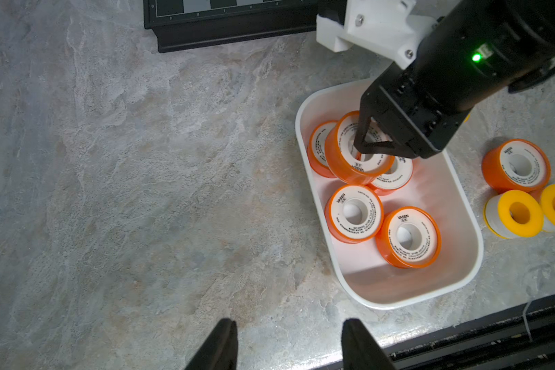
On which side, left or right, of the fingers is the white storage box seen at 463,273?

right

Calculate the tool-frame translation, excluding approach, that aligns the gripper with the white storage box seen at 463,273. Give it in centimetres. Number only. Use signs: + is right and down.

[18.4, 9.0]

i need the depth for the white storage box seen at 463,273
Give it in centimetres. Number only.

24.3

